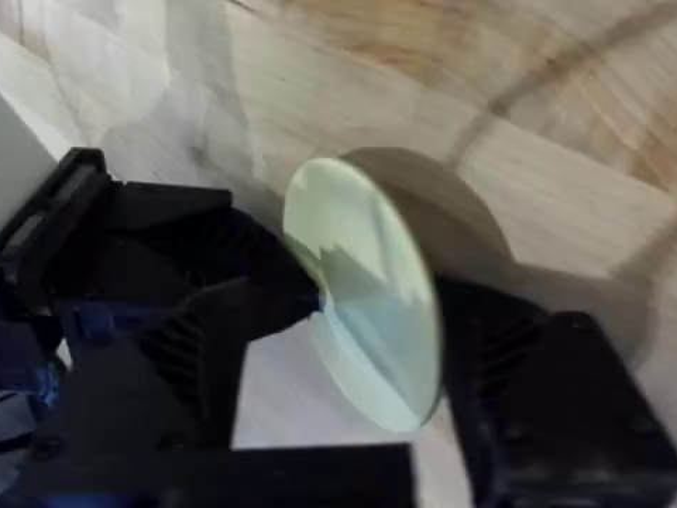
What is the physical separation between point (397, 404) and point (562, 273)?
0.262ft

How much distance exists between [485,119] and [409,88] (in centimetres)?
3.3

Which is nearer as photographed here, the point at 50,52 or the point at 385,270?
the point at 385,270

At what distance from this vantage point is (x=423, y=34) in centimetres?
18.6

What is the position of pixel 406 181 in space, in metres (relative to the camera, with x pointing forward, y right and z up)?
(0.208, 0.028, 0.029)

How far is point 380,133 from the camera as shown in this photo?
8.24 inches

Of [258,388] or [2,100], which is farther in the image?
[258,388]

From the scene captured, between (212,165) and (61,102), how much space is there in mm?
162

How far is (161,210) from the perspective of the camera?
0.236 metres

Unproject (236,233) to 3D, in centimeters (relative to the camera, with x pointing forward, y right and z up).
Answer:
(24.4, -4.8, 1.0)

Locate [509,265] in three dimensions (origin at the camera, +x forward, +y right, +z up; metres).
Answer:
(0.192, 0.064, -0.004)

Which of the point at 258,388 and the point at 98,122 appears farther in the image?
the point at 98,122

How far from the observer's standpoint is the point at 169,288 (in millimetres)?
201

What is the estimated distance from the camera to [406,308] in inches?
7.04

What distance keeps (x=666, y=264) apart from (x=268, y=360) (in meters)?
0.207

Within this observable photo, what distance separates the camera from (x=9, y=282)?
7.15 inches

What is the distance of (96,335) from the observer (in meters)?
0.203

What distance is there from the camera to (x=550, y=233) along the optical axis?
7.04 inches

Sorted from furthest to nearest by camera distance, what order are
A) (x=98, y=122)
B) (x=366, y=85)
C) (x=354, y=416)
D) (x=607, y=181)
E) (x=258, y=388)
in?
1. (x=98, y=122)
2. (x=258, y=388)
3. (x=354, y=416)
4. (x=366, y=85)
5. (x=607, y=181)

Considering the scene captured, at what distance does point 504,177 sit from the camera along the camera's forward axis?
0.601 feet

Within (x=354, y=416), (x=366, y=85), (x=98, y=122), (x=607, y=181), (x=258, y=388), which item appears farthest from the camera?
(x=98, y=122)

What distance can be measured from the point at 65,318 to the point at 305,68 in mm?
140

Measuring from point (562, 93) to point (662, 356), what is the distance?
91mm
